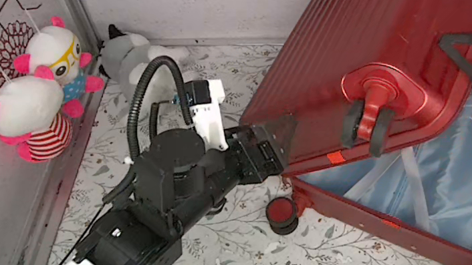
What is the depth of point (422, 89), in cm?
56.6
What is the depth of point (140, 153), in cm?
50.4
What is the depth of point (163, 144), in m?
0.52
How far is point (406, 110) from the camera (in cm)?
57.2
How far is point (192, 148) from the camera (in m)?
0.52
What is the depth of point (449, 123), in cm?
57.7
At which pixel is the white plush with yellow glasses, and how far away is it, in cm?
(53, 53), 95.2 cm
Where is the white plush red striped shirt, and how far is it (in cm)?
(24, 111), 86.7 cm
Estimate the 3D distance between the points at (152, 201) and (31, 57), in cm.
60.3
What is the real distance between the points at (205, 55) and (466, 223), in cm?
70.5
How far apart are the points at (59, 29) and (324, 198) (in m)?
0.61
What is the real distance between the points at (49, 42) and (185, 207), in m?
0.58
